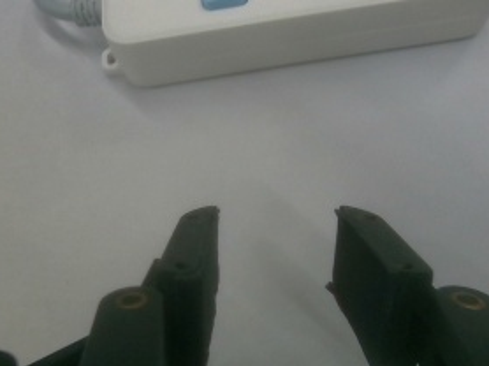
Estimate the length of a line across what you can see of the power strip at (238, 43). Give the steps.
Real span ≈ 13.6 cm
Edge pixels: (109, 43), (430, 43)
Apparent span = 430 - 109 = 321 px
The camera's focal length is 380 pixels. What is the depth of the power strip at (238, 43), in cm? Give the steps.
Distance from the camera = focal length × real span / apparent span = 380 × 13.6 / 321 = 16.1 cm
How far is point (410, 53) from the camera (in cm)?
17.1
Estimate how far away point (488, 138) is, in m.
0.156
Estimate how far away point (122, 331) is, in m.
0.062
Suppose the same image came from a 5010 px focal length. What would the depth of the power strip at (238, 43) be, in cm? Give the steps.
Distance from the camera = focal length × real span / apparent span = 5010 × 13.6 / 321 = 212.3 cm
